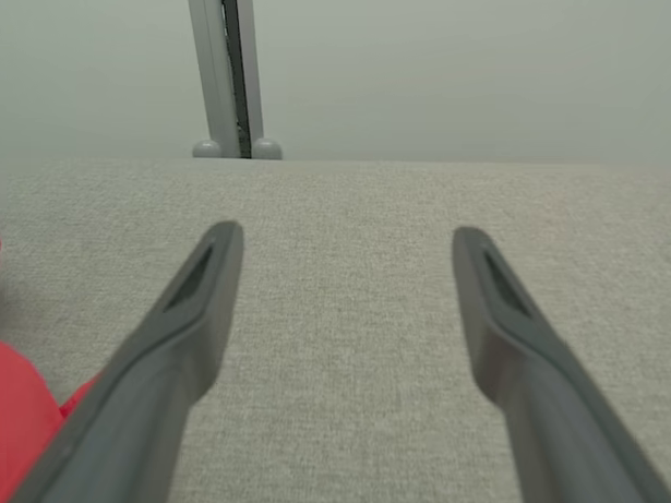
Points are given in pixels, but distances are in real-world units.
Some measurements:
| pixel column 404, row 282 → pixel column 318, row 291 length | 4.2 cm |
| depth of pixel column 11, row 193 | 34.8 cm |
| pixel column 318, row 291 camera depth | 25.7 cm |
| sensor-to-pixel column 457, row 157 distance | 68.1 cm |
